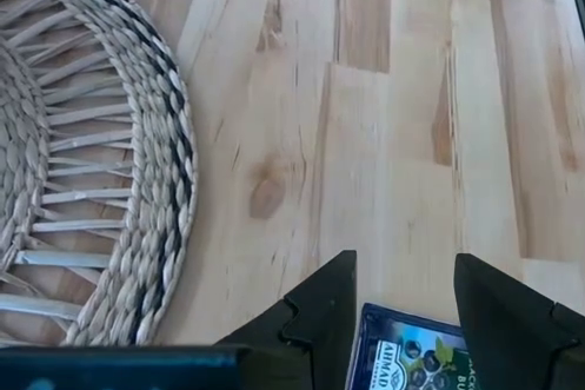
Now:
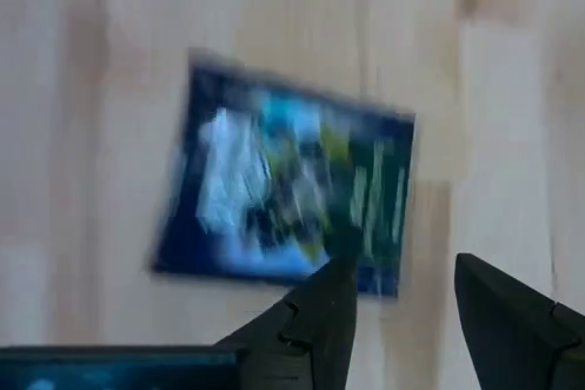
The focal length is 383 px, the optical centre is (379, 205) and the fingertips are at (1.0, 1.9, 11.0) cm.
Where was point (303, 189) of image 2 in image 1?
[425, 386]
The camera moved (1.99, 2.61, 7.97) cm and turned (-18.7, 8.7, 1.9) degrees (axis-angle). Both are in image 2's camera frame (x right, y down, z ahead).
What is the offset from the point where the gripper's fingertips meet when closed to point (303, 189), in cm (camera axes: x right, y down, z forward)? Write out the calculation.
In image 1: (425, 386)
Lens distortion: small
Corrected for the turn = (425, 386) rotated by (18.7, -8.7, -1.9) degrees = (368, 248)
Disparity in x = 368 − 303 = 65 px
Pixels from centre = 368 − 379 = -11 px
Depth = (focal length × move right − pixels from centre × move ahead) / disparity = (383 × 1.99 − (-11) × 7.97) / 65 = (762.17 − (-87.67)) / 65 = 849.84 / 65 = 13.1 cm
Right of the camera = (x − centre x) × depth / focal length = (303 − 379) × 13.1 / 383 = -2.6 cm
Down from the camera = (y − centre y) × depth / focal length = (189 − 205) × 13.1 / 383 = -0.5 cm
Offset = (right, down, depth) − fingertips = (-2.6, -0.5, 13.1) − (1.0, 1.9, 11.0) = (-3.6, -2.4, 2.1) cm
Between the fingers? no
